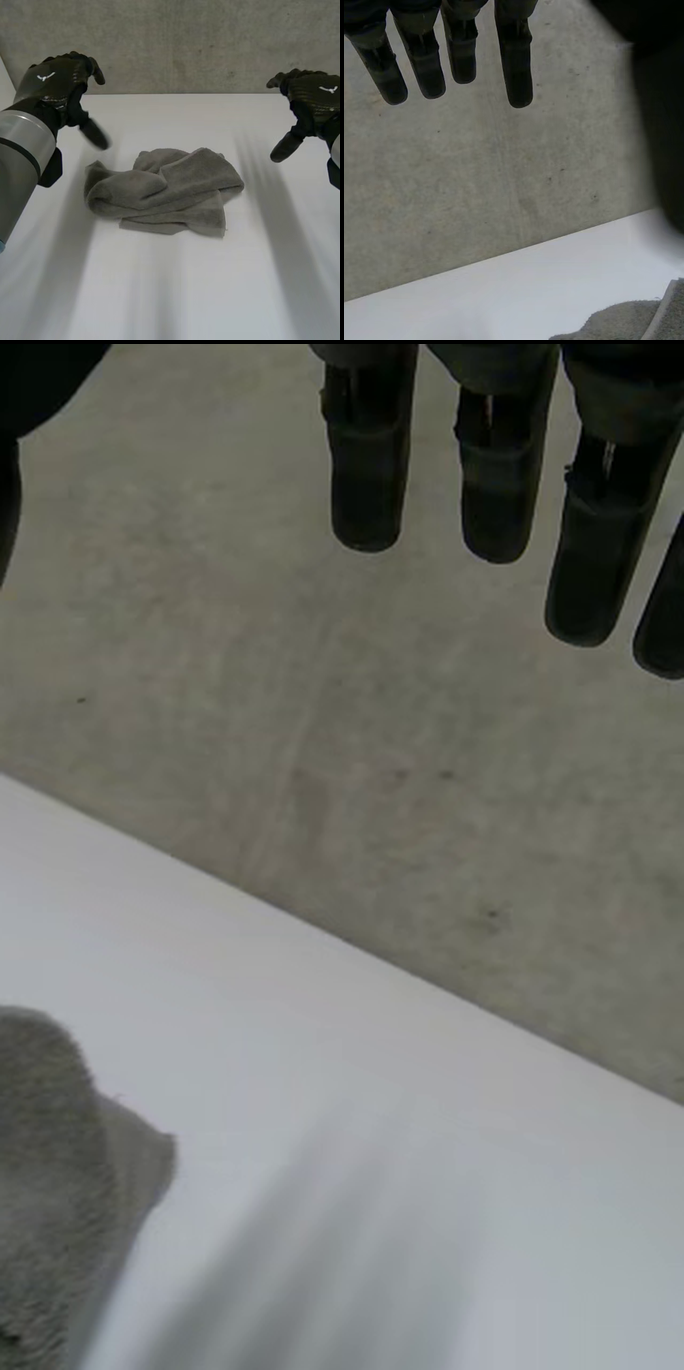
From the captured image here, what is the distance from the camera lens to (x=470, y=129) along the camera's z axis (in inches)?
26.28

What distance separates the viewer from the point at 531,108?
2.295 ft

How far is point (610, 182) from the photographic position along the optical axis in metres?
0.77

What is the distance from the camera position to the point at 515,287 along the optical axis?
1.913 feet

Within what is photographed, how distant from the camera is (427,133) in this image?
0.65m

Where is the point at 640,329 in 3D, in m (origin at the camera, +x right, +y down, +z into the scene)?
(0.131, 0.166, 0.296)

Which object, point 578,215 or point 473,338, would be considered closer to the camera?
point 473,338

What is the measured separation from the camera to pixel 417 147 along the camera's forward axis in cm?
64.2

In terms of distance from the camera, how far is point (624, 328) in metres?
0.30

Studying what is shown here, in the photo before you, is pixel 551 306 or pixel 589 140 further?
pixel 589 140

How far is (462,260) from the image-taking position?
2.261 ft

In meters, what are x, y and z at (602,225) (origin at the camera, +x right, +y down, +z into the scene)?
(0.232, 0.145, 0.766)

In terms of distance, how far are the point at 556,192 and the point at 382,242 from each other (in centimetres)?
41.7

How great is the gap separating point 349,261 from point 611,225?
62.3 cm

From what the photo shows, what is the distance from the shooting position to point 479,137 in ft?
2.21

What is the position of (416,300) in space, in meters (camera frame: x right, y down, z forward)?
(-0.200, 0.268, 0.596)

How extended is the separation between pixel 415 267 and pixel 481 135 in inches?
13.19

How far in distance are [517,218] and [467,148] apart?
20.8 centimetres

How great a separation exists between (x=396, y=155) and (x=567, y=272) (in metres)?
0.44

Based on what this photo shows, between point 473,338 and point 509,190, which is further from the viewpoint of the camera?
point 509,190

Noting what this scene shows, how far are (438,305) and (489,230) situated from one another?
198 millimetres
